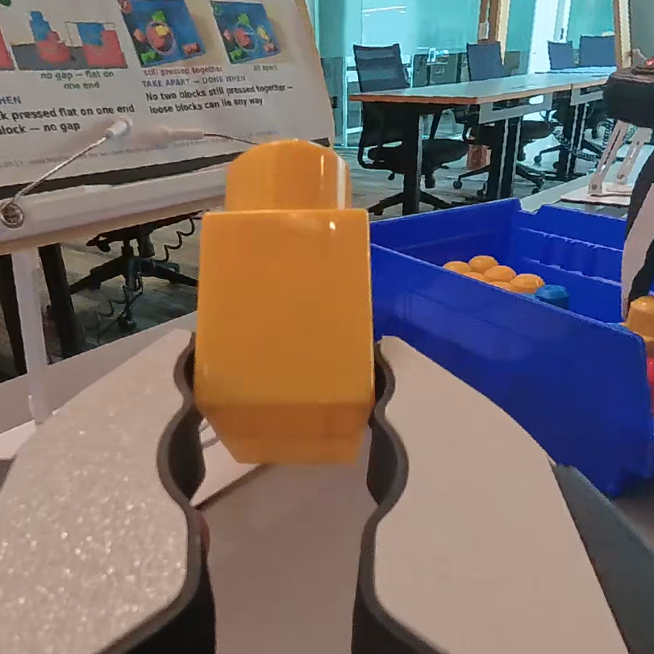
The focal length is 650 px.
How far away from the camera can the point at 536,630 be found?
0.223ft

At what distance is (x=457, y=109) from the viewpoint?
357.9cm

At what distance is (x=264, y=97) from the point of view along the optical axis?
0.432 metres

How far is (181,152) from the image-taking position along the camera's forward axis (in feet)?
1.253

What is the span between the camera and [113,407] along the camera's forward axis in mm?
100

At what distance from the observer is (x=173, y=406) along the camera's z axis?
3.96 inches

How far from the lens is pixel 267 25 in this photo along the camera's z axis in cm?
44.2
